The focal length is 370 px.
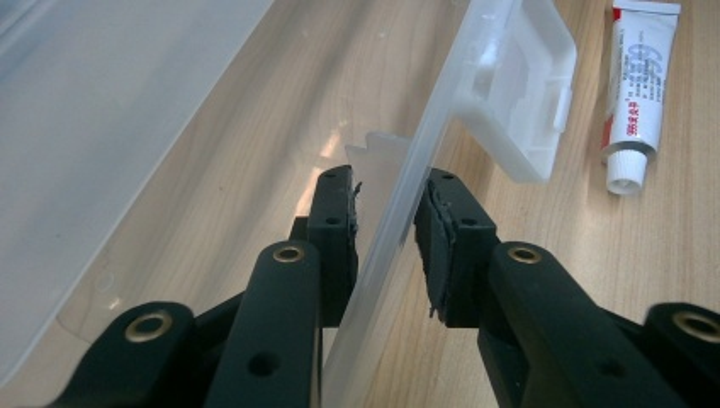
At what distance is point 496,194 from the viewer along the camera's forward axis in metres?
0.185

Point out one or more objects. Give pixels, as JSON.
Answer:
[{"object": "white latch", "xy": [518, 94]}]

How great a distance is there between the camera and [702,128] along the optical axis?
18.5 cm

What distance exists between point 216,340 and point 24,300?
19.7 centimetres

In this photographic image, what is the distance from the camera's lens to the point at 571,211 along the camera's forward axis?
0.176 meters

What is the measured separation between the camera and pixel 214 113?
0.233 meters

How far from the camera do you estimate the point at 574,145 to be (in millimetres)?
191

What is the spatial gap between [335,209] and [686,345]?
6.7 cm

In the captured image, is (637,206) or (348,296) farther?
(637,206)

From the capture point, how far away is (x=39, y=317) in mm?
188

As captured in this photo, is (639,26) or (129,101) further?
(129,101)

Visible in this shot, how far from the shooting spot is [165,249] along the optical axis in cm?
19.6

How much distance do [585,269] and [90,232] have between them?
256 mm

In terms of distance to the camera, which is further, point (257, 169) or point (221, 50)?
point (221, 50)

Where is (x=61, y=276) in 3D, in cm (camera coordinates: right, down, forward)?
(-16.0, 3.9, 19.6)

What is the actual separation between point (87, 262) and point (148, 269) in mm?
38

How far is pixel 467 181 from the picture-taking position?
0.625 ft

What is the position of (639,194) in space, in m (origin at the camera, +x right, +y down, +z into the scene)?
(0.134, -0.005, 0.175)
